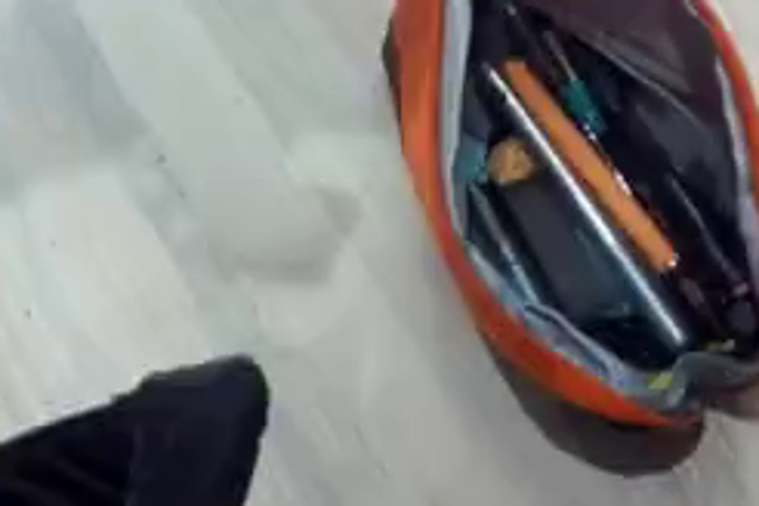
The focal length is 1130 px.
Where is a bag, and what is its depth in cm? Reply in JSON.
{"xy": [550, 10], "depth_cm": 43.3}
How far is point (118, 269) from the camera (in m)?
0.471
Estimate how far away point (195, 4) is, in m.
0.522
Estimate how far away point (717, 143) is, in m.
0.390
